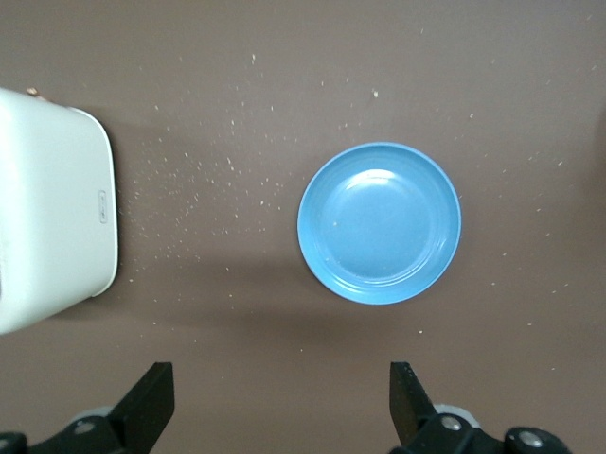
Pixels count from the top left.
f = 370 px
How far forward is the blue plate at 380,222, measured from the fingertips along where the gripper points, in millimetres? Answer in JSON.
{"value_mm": 304}
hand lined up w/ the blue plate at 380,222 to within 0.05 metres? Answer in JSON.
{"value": false}
